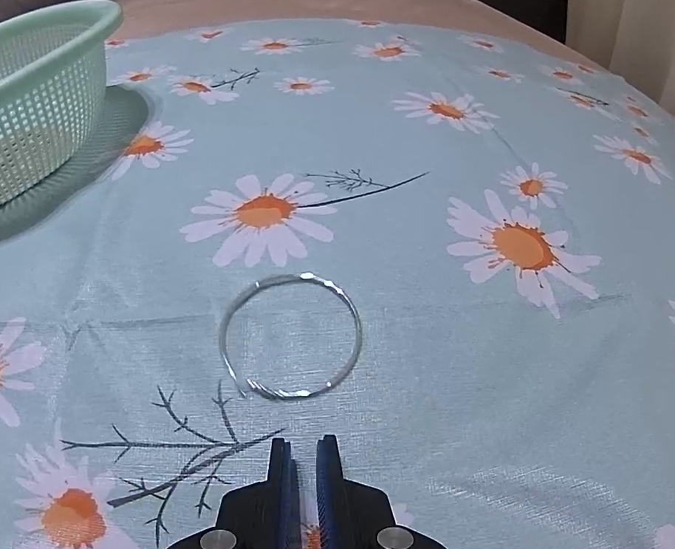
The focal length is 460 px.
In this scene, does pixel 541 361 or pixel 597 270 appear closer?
pixel 541 361

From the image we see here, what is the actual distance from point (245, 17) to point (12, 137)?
433mm

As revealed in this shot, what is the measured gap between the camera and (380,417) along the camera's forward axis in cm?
12.5

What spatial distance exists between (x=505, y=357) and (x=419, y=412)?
36 millimetres

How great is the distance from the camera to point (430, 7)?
0.670m

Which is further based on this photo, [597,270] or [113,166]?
[113,166]

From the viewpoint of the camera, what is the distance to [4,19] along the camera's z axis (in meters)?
0.917

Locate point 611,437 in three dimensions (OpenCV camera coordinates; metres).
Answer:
(0.088, 0.047, 0.118)

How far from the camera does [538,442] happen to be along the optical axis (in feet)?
0.387

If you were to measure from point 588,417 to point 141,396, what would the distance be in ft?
0.465

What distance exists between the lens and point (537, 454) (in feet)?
0.377

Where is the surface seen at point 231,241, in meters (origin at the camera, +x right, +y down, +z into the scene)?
(-0.040, -0.013, 0.172)

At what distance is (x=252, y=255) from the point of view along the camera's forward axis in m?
0.166

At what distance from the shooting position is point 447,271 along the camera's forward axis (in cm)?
16.3

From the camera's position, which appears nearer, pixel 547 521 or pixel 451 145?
pixel 547 521

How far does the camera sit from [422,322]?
14.7 cm

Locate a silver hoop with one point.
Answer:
(292, 337)

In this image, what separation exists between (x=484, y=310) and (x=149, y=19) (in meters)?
0.672
